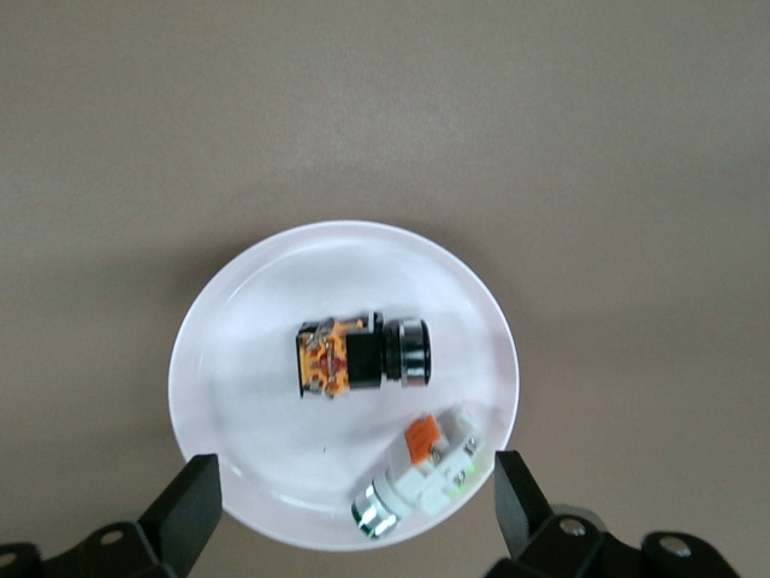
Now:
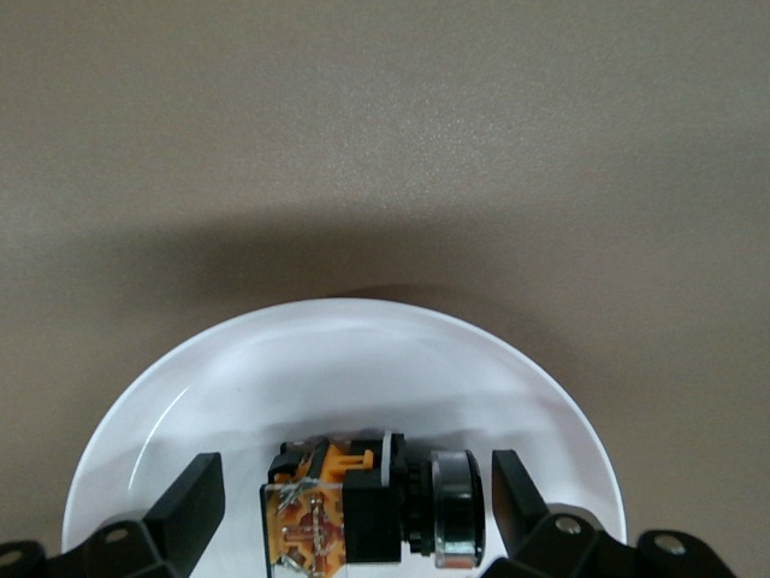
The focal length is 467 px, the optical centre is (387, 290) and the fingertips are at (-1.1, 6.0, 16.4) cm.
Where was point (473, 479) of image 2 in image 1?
[424, 335]
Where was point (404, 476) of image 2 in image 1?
[382, 334]
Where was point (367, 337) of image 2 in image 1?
[358, 249]
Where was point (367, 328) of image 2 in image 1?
[356, 245]
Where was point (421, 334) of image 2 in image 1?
[392, 247]
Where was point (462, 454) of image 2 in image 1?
[418, 321]
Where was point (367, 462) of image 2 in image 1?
[359, 325]
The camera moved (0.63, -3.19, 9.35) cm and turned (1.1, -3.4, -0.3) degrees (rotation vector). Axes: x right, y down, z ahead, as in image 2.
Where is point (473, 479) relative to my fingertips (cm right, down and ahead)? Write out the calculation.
Match in image 1: (424, 335)
Lens distortion: small
Without the rotation = (424, 335) rotated by (-1.1, 3.4, 0.3) degrees = (452, 345)
Parallax in y = 345 - 479 = -134 px
Pixels from centre = 345 - 290 = 55 px
Depth = (focal length · move down - pixels from centre · move ahead) / parallax = (467 · (-3.19) - 55 · 9.35) / (-134) = (-1489.73 - 514.25) / (-134) = -2003.98 / (-134) = 15.0 cm
Right of the camera = (x - centre x) · depth / focal length = (473 - 387) · 15.0 / 467 = 2.8 cm
Down from the camera = (y - centre y) · depth / focal length = (479 - 290) · 15.0 / 467 = 6.1 cm
Offset = (right, down, depth) - fingertips = (2.8, 6.1, 15.0) - (-1.1, 6.0, 16.4) = (3.9, 0.1, -1.4) cm
Is that point where the fingertips would close? maybe
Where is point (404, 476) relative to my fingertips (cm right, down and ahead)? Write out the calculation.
Match in image 1: (382, 334)
Lens distortion: small
Without the rotation = (382, 334) rotated by (-1.1, 3.4, 0.3) degrees = (409, 343)
Parallax in y = 343 - 476 = -133 px
Pixels from centre = 343 - 290 = 53 px
Depth = (focal length · move down - pixels from centre · move ahead) / parallax = (467 · (-3.19) - 53 · 9.35) / (-133) = (-1489.73 - 495.55) / (-133) = -1985.28 / (-133) = 14.9 cm
Right of the camera = (x - centre x) · depth / focal length = (404 - 387) · 14.9 / 467 = 0.5 cm
Down from the camera = (y - centre y) · depth / focal length = (476 - 290) · 14.9 / 467 = 5.9 cm
Offset = (right, down, depth) - fingertips = (0.5, 5.9, 14.9) - (-1.1, 6.0, 16.4) = (1.6, -0.1, -1.5) cm
Is that point where the fingertips would close? yes
